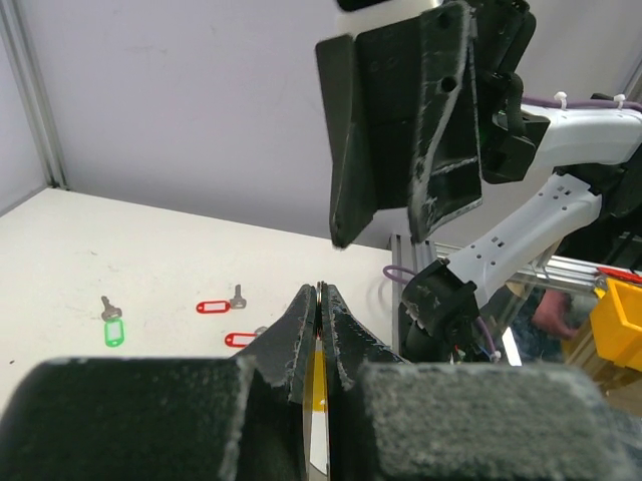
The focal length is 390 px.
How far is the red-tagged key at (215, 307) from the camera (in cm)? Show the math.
Physical size: about 4.9 cm
Edge pixels: (196, 307), (230, 307)
Apparent size = 230 - 196 = 34 px
Depth = focal length * physical size / apparent size = 390 * 4.9 / 34 = 56.2 cm
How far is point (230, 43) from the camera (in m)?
0.633
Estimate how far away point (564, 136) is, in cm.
36.1
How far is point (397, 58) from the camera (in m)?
0.202
